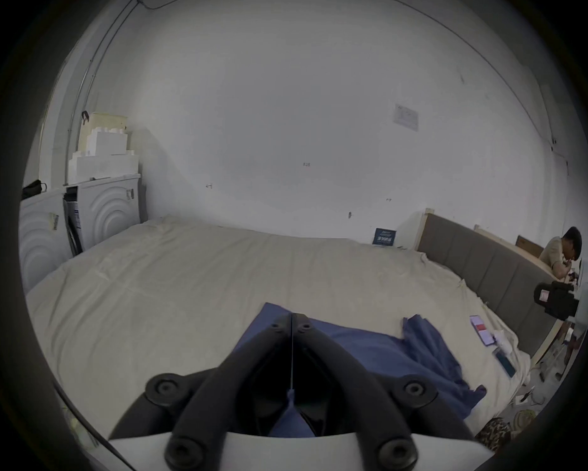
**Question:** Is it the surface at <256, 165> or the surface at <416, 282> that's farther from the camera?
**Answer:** surface at <256, 165>

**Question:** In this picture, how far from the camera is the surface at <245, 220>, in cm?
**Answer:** 118.0

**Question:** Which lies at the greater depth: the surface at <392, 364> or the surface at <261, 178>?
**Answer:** surface at <261, 178>

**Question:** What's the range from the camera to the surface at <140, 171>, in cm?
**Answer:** 104.9

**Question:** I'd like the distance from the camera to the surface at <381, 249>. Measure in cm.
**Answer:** 107.8

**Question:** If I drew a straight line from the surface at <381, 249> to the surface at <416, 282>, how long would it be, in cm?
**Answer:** 40.9

